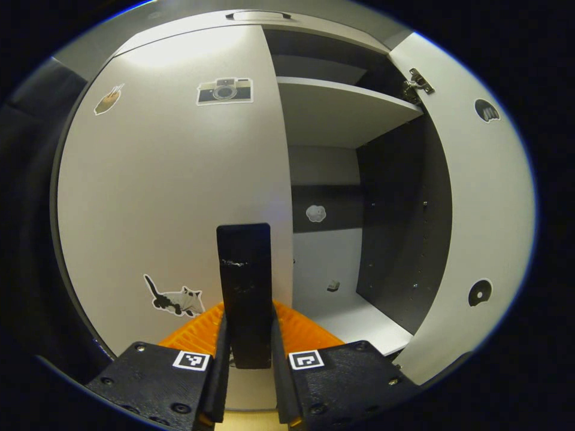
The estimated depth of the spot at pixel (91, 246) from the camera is 10.8 cm.
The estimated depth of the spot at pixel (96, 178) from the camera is 10.7 cm.
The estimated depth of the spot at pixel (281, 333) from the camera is 9.3 cm.
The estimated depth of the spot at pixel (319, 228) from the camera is 46.1 cm.
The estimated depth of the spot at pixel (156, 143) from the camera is 12.0 cm.
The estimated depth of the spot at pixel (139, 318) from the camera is 12.1 cm.
